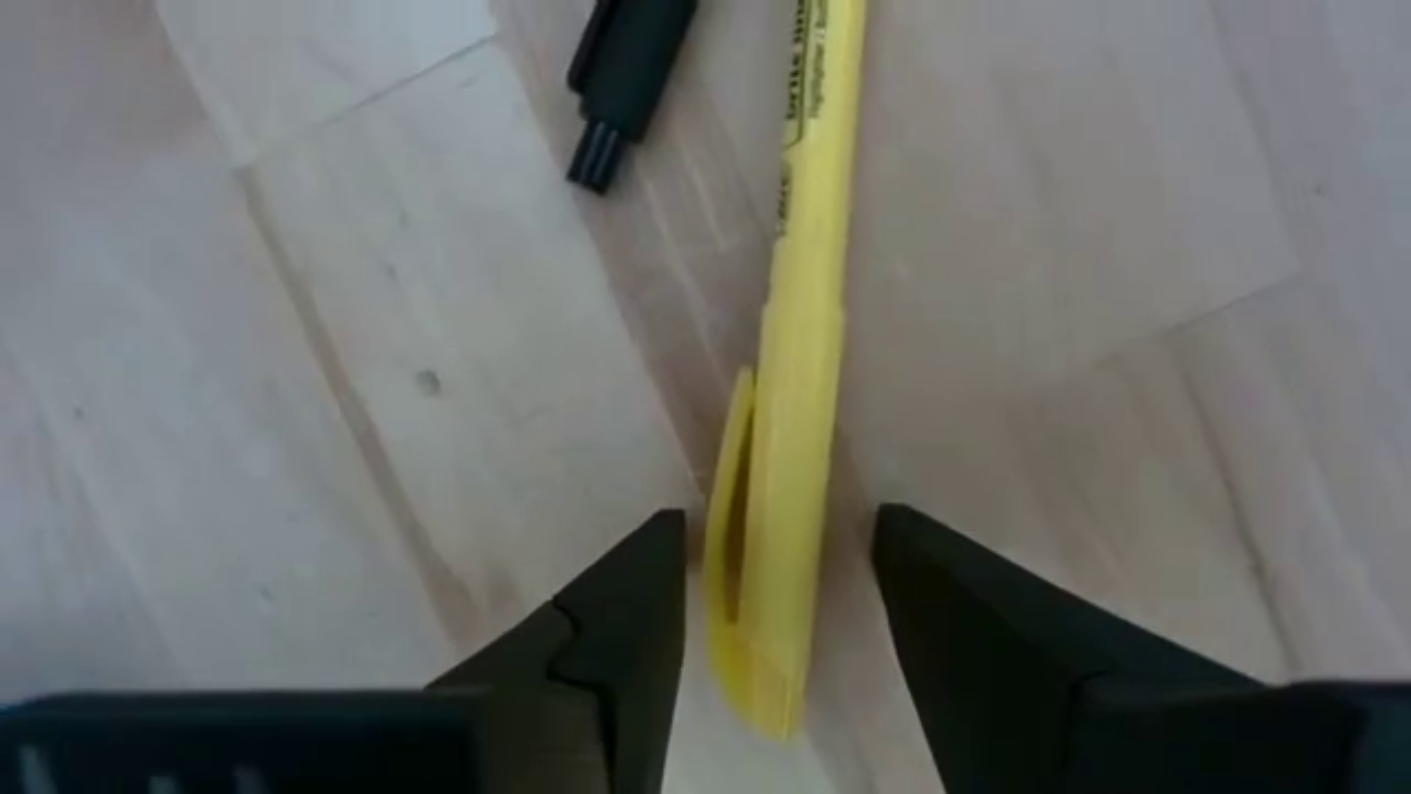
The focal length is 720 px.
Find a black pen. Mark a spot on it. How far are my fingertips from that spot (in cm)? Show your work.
Where the fingertips would meet: at (777, 530), depth ~ 11.0 cm
Black pen: at (629, 80), depth ~ 8.4 cm
Forward = object depth - fingertip depth = 8.4 - 11.0 = -2.6 cm
Right of the fingertips ~ -2.0 cm
Down from the fingertips ~ -5.7 cm
Total distance = sqrt(forward**2 + right**2 + down**2) = sqrt((-2.6)**2 + (-2.0)**2 + (-5.7)**2) = 6.6 cm
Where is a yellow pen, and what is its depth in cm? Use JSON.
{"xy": [805, 331], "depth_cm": 8.3}
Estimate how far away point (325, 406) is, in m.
0.10
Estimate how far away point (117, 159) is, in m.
0.09
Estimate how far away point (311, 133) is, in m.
0.09
